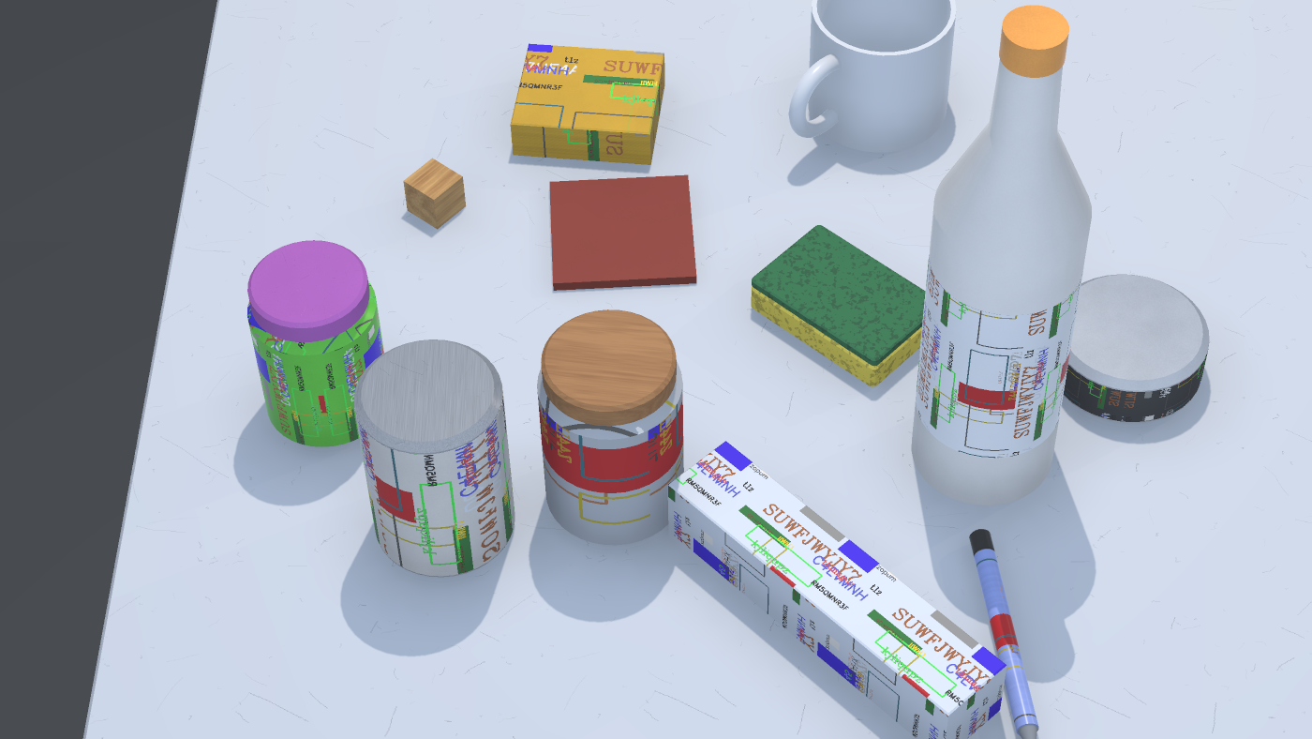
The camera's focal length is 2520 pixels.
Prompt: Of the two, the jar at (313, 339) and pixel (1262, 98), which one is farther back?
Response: pixel (1262, 98)

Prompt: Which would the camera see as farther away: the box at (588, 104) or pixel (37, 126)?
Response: pixel (37, 126)

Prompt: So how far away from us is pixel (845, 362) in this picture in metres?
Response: 1.39

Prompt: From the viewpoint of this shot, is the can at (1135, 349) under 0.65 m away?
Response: No.

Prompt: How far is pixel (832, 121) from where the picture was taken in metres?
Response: 1.50

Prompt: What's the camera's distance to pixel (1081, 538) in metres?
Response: 1.32

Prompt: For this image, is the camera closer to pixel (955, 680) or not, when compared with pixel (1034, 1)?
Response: Yes.

